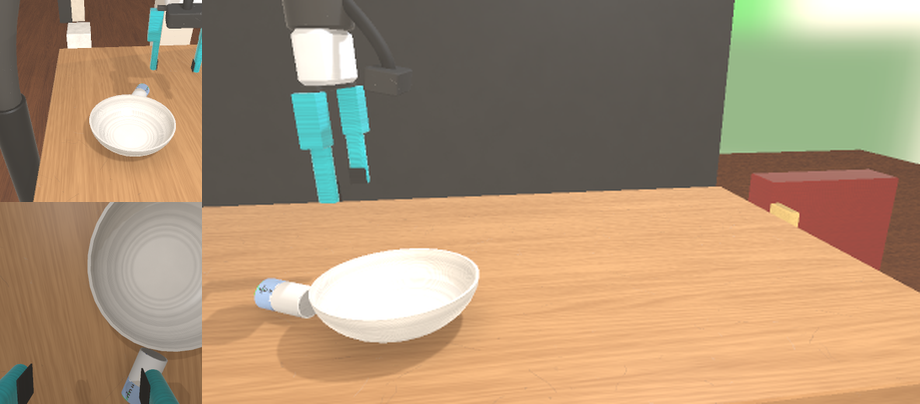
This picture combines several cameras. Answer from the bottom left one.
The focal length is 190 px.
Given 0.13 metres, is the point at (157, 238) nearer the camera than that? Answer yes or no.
No
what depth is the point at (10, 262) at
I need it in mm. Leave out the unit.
228
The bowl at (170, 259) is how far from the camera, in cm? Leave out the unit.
22
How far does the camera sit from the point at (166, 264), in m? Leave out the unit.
0.22
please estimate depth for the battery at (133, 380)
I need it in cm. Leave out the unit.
21
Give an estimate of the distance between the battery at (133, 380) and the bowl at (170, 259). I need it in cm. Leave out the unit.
14
